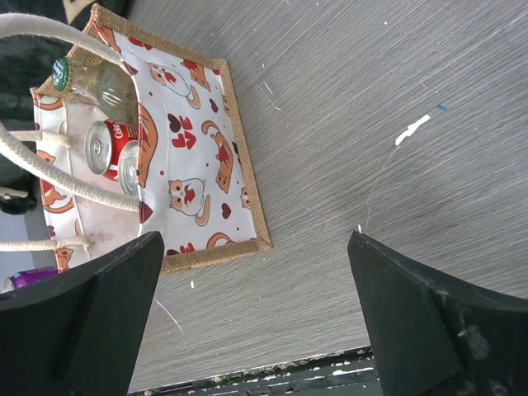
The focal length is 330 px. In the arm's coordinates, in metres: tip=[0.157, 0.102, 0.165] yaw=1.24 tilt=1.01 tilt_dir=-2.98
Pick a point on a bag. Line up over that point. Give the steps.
Bag: pixel (199, 198)
Spot straight below the gripper: (369, 217)
Gap right in the picture ≈ -0.116 m
Gap up in the picture ≈ 0.016 m
Picture right, in the arm's axes = (cos(yaw), sin(yaw)) = (cos(1.24), sin(1.24)) = (0.325, 0.946)
Picture up, in the arm's axes = (-sin(yaw), cos(yaw)) = (-0.946, 0.325)
Move = gap right * picture right + gap up * picture up = -0.116 * (0.325, 0.946) + 0.016 * (-0.946, 0.325) = (-0.053, -0.105) m
Target = tip + move = (0.157, 0.102) + (-0.053, -0.105) = (0.104, -0.003) m
Distance to move = sqrt((-0.053)^2 + (-0.105)^2) = 0.118 m
Lined up to begin with (within 0.02 m)? 0.118 >= 0.02, so no
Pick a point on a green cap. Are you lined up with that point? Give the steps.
Green cap: pixel (61, 76)
Spot straight below the gripper: (369, 217)
Gap right in the picture ≈ -0.184 m
Gap up in the picture ≈ 0.112 m
Picture right, in the arm's axes = (cos(yaw), sin(yaw)) = (cos(1.24), sin(1.24)) = (0.325, 0.946)
Picture up, in the arm's axes = (-sin(yaw), cos(yaw)) = (-0.946, 0.325)
Move = gap right * picture right + gap up * picture up = -0.184 * (0.325, 0.946) + 0.112 * (-0.946, 0.325) = (-0.166, -0.138) m
Target = tip + move = (0.157, 0.102) + (-0.166, -0.138) = (-0.009, -0.036) m
Distance to move = sqrt((-0.166)^2 + (-0.138)^2) = 0.216 m
Lined up (within 0.02 m)? 0.216 >= 0.02, so no
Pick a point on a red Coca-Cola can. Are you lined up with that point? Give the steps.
Red Coca-Cola can: pixel (109, 136)
Spot straight below the gripper: (369, 217)
Gap right in the picture ≈ -0.213 m
Gap up in the picture ≈ 0.075 m
Picture right, in the arm's axes = (cos(yaw), sin(yaw)) = (cos(1.24), sin(1.24)) = (0.325, 0.946)
Picture up, in the arm's axes = (-sin(yaw), cos(yaw)) = (-0.946, 0.325)
Move = gap right * picture right + gap up * picture up = -0.213 * (0.325, 0.946) + 0.075 * (-0.946, 0.325) = (-0.140, -0.177) m
Target = tip + move = (0.157, 0.102) + (-0.140, -0.177) = (0.017, -0.075) m
Distance to move = sqrt((-0.140)^2 + (-0.177)^2) = 0.226 m
Lined up (within 0.02 m)? 0.226 >= 0.02, so no
